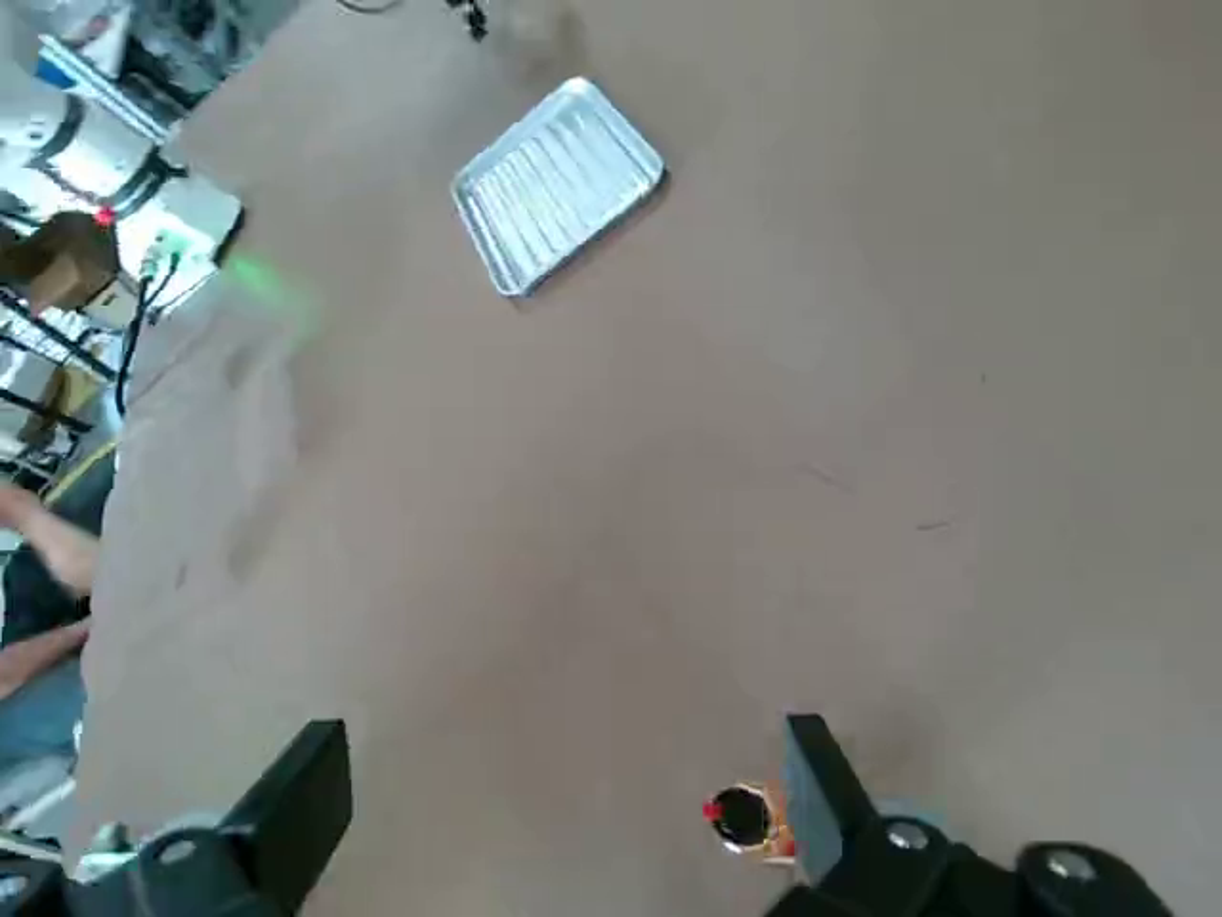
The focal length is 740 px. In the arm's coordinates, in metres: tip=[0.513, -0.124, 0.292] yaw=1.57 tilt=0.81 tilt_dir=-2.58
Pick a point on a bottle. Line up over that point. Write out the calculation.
Bottle: pixel (743, 818)
Going straight down, the gripper lands at: (878, 826)
Offset right in the image ≈ -0.037 m
Offset up in the image ≈ -0.002 m
Image right, in the arm's axes = (cos(yaw), sin(yaw)) = (cos(1.57), sin(1.57)) = (0.001, 1.000)
Image up, in the arm's axes = (-sin(yaw), cos(yaw)) = (-1.000, 0.001)
Move = offset right × image right + offset up × image up = -0.037 × (0.001, 1.000) + (-0.002) × (-1.000, 0.001) = (0.002, -0.037) m
Goal = tip + move = (0.513, -0.124) + (0.002, -0.037) = (0.515, -0.161) m
Distance to move = √(0.002² + (-0.037)²) = 0.037 m
Lined up to begin with (within 0.02 m)? 0.037 ≥ 0.02, so no
